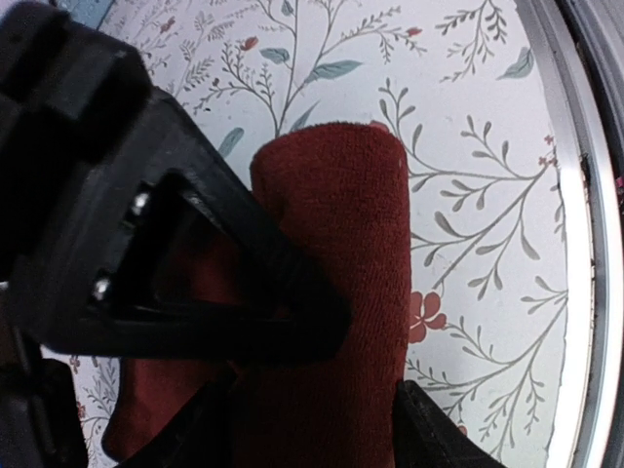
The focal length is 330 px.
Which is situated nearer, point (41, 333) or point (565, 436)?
point (41, 333)

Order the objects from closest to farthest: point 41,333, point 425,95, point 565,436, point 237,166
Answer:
1. point 41,333
2. point 565,436
3. point 425,95
4. point 237,166

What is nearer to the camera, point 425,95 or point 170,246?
point 170,246

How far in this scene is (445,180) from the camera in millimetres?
122

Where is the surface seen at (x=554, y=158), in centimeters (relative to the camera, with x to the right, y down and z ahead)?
(9.8, -2.8, 10.6)

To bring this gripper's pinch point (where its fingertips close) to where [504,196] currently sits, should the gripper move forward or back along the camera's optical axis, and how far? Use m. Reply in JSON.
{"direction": "forward", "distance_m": 0.018}

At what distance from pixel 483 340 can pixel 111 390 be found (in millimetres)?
203

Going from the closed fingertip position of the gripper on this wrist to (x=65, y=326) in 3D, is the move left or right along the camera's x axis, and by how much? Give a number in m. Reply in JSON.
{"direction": "left", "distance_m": 0.055}

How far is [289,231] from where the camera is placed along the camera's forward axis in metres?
0.09

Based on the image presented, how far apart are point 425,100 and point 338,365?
11.3 centimetres

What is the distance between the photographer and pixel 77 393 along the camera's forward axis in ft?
0.58

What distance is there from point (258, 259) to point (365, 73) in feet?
0.36

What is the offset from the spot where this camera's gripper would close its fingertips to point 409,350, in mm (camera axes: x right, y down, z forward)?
(37, -7, 19)

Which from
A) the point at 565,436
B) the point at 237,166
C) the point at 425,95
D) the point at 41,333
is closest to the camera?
the point at 41,333

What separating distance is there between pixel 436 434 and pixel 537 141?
0.376ft

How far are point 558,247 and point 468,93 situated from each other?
0.245ft

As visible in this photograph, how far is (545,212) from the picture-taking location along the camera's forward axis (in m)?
0.10

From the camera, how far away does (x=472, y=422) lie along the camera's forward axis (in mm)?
97

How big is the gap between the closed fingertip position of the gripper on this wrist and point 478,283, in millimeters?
71

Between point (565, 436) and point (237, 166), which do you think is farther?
point (237, 166)

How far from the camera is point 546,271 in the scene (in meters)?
0.10

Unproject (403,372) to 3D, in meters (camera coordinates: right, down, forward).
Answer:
(0.032, 0.048, 0.102)

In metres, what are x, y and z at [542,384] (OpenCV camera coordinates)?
(0.084, 0.056, 0.091)

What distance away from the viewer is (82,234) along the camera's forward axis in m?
0.06

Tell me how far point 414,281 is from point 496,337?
0.04 m

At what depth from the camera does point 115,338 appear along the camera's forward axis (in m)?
0.07

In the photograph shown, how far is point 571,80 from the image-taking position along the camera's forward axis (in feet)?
0.35
